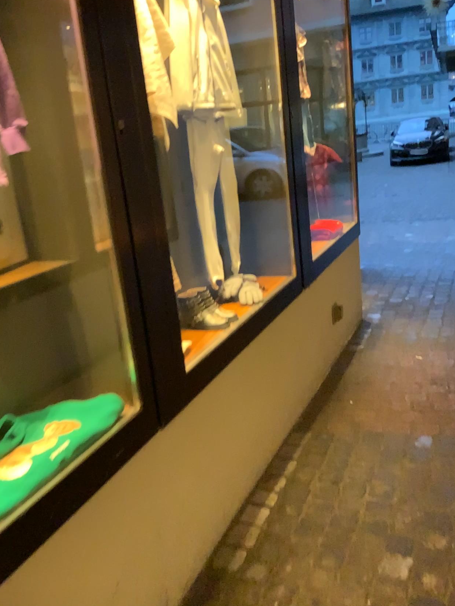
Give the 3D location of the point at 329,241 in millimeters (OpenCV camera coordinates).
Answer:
(554, -334, 3168)

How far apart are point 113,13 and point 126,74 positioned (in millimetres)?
136

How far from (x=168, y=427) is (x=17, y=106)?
0.94 metres

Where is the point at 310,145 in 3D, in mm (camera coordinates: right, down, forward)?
(533, -1010, 3724)

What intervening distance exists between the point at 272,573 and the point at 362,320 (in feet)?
8.03

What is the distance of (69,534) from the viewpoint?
1.29 metres

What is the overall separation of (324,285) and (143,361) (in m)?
1.80

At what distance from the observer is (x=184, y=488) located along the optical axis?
179 centimetres

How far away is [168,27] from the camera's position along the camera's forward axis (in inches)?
80.2

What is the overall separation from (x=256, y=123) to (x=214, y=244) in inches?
23.2

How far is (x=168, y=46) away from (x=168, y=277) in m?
0.92

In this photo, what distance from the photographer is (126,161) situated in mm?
1466

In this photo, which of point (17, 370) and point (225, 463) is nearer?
point (17, 370)

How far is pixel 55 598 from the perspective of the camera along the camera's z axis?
1262 mm

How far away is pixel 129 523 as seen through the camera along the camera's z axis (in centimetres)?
150

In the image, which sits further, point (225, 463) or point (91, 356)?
point (225, 463)

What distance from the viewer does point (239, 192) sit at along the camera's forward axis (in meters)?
2.62

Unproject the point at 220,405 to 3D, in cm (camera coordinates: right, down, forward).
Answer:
(-3, 35, 202)

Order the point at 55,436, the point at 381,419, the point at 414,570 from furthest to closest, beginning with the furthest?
the point at 381,419, the point at 414,570, the point at 55,436

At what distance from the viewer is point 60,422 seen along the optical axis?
138cm

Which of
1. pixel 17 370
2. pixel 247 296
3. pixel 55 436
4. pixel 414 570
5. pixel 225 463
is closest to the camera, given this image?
pixel 55 436

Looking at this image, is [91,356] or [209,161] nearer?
[91,356]

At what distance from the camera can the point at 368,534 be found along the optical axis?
194cm
